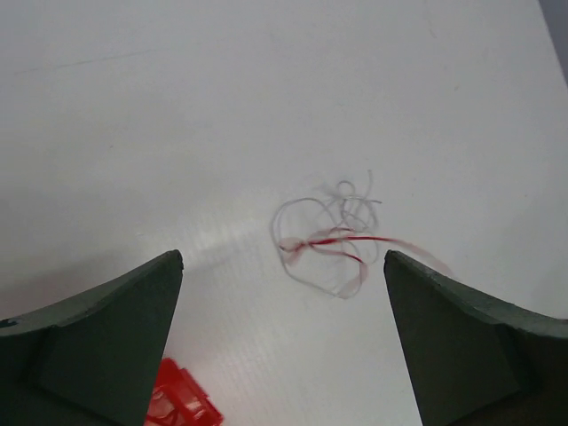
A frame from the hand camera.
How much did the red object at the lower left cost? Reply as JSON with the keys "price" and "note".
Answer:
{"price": null, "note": "The photo can't show what the red object cost."}
Which object, the tabletop located at (178, 106) or the spot at pixel (489, 351), has more distance to the camera?
Answer:
The tabletop located at (178, 106).
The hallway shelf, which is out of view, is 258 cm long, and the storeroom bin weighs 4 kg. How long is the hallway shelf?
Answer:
The hallway shelf is 258 cm long.
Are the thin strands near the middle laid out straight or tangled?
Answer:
The strands are tangled.
The spot at pixel (171, 192): less than 60 cm from camera? Yes or no?
Answer:
Yes.
Find the distance between the spot at pixel (125, 337) and the camera. Answer in centimeters.
Answer:
9.7 cm.
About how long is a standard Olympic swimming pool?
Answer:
A standard Olympic swimming pool is 50 metres long.
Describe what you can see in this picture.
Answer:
A pale, mostly bare surface fills the view, with a loose tangle of thin whitish and red strands near the middle. Two dark gripper fingers reach in from the bottom corners. Part of a bright red object shows at the lower left.
